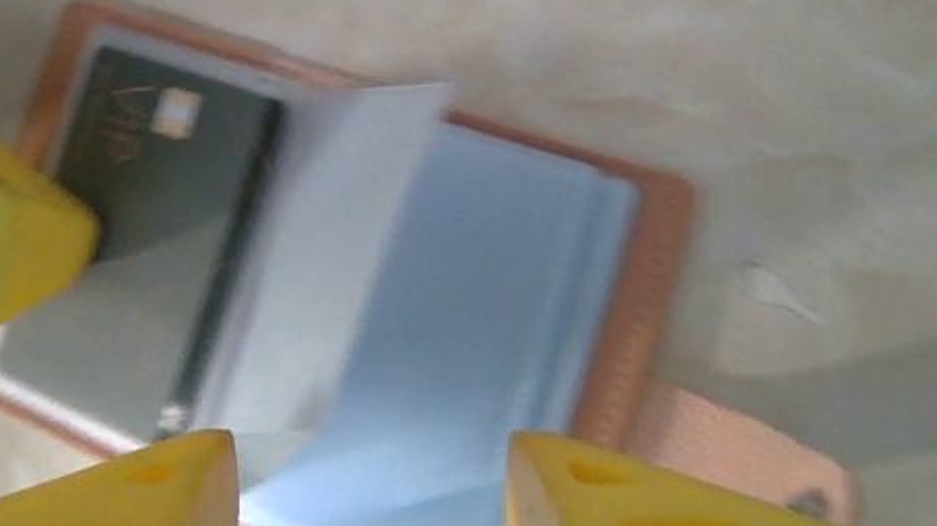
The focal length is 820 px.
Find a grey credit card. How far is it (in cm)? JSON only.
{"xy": [168, 151], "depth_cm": 19.3}
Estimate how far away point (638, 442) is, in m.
0.16
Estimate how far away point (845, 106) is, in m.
0.17
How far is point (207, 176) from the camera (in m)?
0.19
